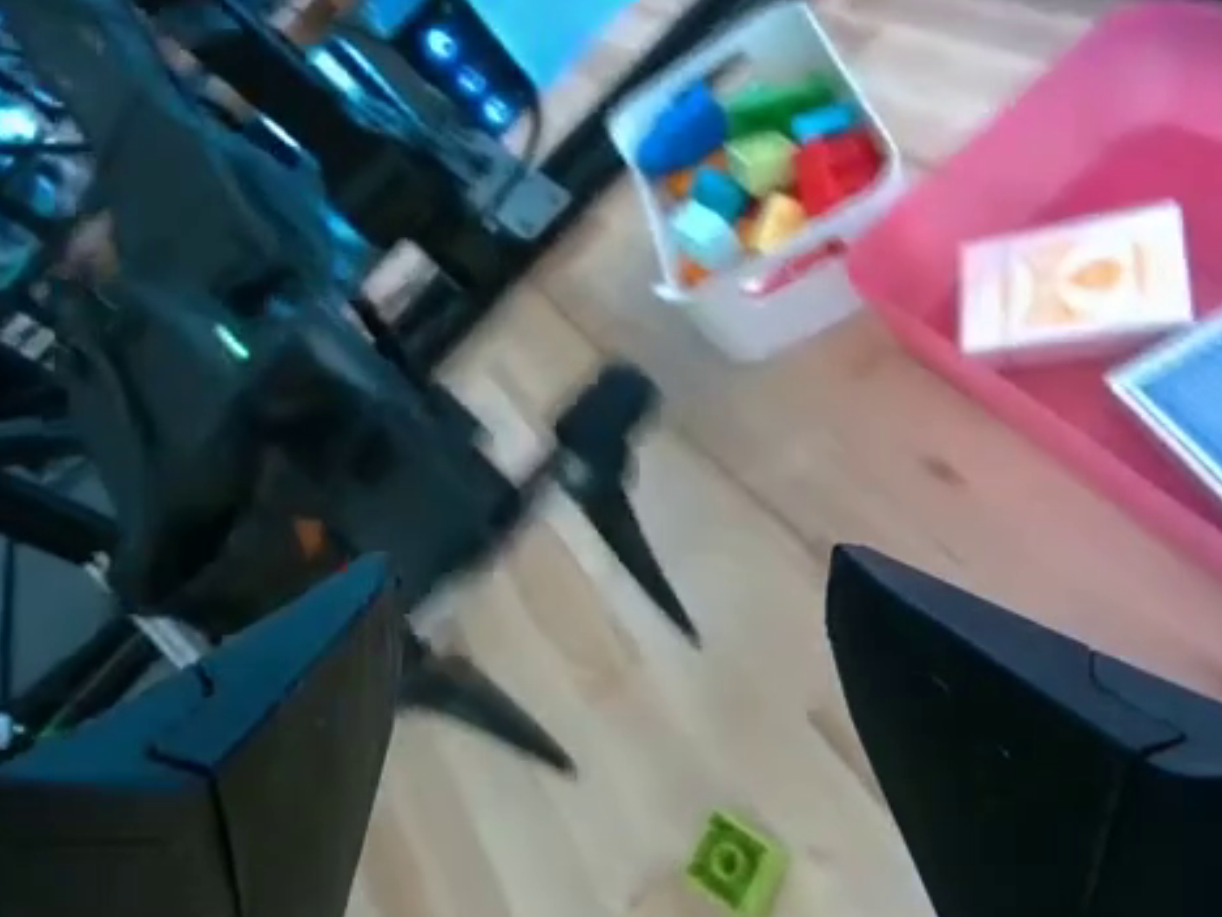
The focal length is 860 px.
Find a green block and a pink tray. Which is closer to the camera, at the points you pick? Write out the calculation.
Green block: pixel (740, 866), depth ~ 35.8 cm
Pink tray: pixel (1210, 105), depth ~ 40.4 cm
Depths: 35.8 < 40.4
Answer: green block
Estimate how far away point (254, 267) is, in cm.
31.0
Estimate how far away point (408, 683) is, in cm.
31.1
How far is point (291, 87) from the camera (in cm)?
52.5
